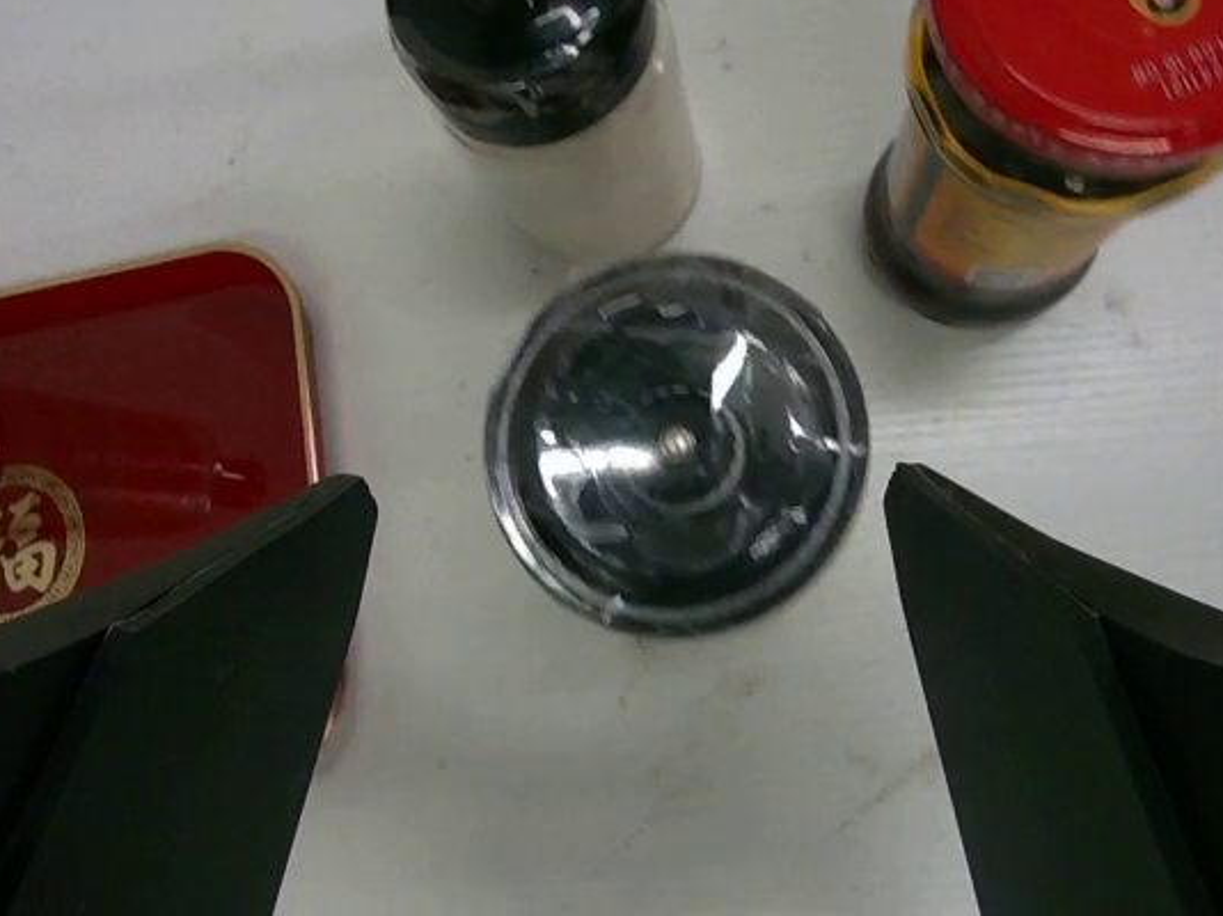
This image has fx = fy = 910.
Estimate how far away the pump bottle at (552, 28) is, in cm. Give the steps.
Actual size ≈ 5.7 cm
Opposite edges: (403, 65), (661, 1)
Size in the image = √((661 - 403)² + (65 - 1)²) = 266 px
Depth = focal length × actual size / size in the image = 910 × 5.7 / 266 = 19.5 cm
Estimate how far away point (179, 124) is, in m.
0.32
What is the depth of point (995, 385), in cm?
26.8
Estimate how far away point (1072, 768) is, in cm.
8.3
